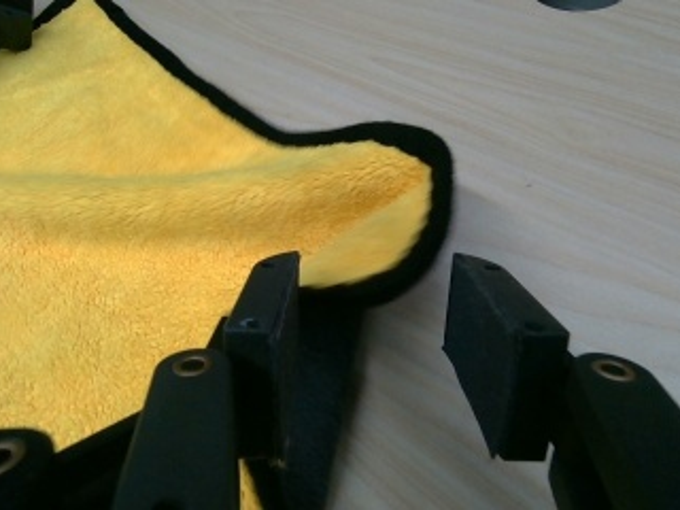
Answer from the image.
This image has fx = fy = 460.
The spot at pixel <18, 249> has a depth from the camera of 203 millimeters.
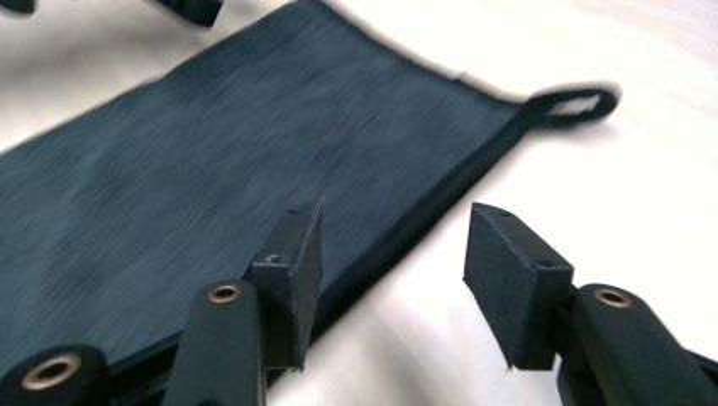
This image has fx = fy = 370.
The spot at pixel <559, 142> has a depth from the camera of 193 millimeters.
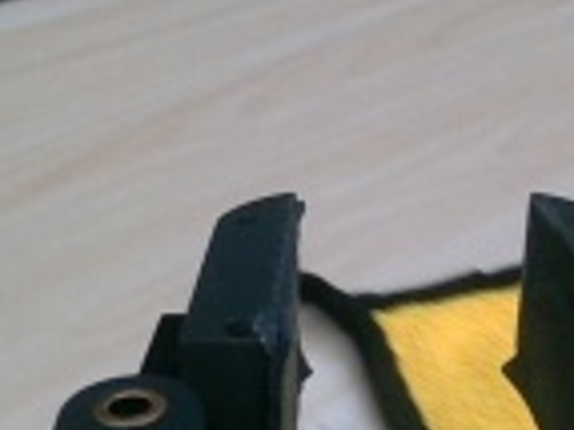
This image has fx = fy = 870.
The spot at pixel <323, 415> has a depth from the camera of 239 millimeters.
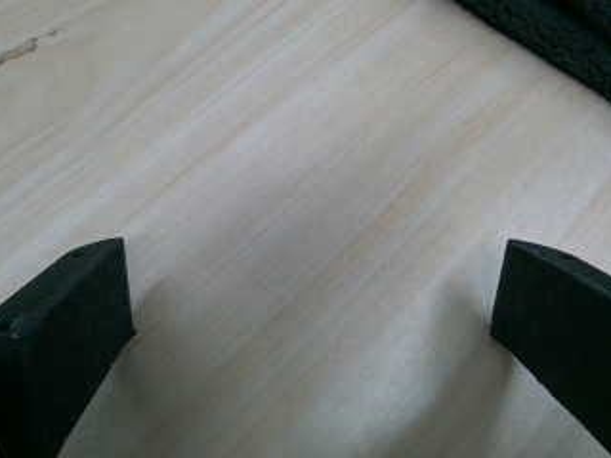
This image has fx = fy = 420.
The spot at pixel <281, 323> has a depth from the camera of 101 millimeters.
